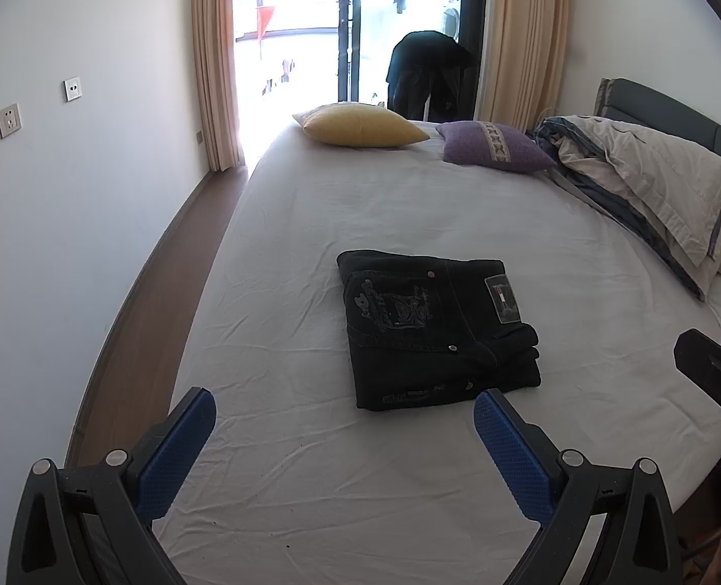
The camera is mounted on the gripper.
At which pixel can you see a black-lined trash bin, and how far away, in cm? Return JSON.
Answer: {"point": null, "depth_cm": null}
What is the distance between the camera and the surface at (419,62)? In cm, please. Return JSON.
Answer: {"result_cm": 153.2}
